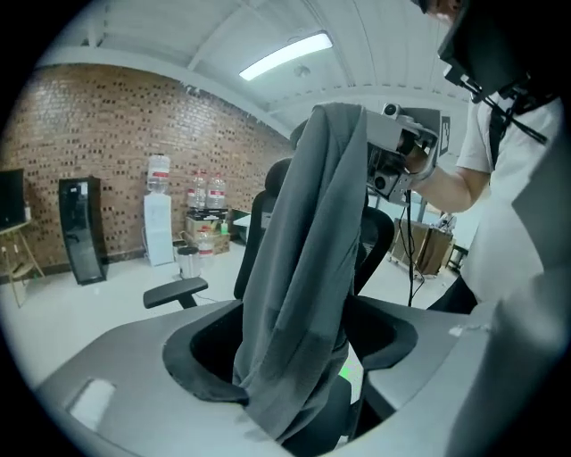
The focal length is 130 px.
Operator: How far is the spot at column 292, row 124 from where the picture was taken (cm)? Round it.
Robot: Approx. 275 cm.
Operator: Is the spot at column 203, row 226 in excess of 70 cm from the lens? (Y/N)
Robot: Y.
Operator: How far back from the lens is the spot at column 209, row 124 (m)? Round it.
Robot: Approx. 1.53 m.
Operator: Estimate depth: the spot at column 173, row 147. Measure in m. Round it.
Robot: Approx. 1.28 m.
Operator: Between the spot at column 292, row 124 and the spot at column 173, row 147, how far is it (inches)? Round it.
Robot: Approx. 103 in.
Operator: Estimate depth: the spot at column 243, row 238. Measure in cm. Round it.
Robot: Approx. 254 cm.
